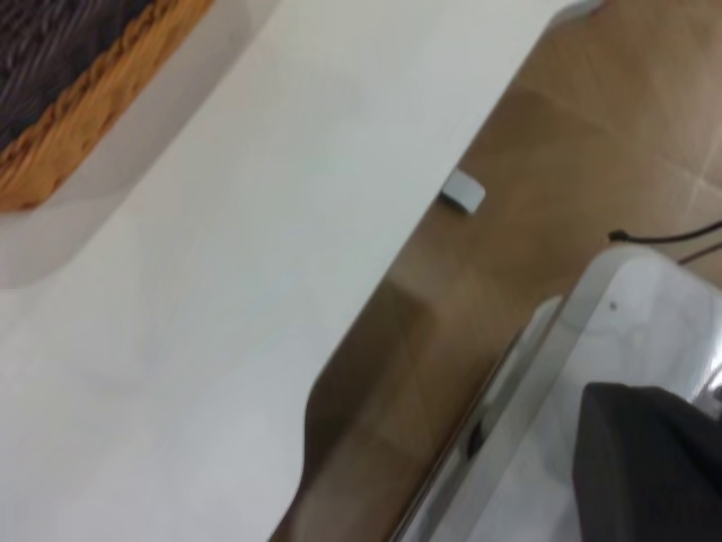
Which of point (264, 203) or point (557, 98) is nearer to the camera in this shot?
point (264, 203)

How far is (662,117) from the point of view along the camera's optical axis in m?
1.43

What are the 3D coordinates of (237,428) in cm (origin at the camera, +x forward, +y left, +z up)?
(36.1, 6.8, -7.8)

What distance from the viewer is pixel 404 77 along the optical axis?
453 millimetres

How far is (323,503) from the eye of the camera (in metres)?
1.11

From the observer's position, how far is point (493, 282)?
1.26m

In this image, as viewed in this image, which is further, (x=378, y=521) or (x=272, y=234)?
(x=378, y=521)

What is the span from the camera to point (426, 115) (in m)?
0.45

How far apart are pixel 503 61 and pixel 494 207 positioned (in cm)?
85.8

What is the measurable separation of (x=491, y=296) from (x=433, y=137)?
2.766 ft

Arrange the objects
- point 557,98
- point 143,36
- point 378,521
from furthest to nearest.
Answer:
point 557,98
point 378,521
point 143,36

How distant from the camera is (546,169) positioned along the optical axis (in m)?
1.35

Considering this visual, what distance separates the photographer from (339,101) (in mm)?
439

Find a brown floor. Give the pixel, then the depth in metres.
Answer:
[563, 146], 1.377 metres

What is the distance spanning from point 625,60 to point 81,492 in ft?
4.69

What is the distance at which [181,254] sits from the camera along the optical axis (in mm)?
389

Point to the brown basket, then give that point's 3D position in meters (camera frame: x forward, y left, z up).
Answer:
(84,106), at (0.342, 0.139, 0.085)

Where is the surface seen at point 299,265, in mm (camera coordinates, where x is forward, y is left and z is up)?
(397, 40, 8)

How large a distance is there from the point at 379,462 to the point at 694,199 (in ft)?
2.66
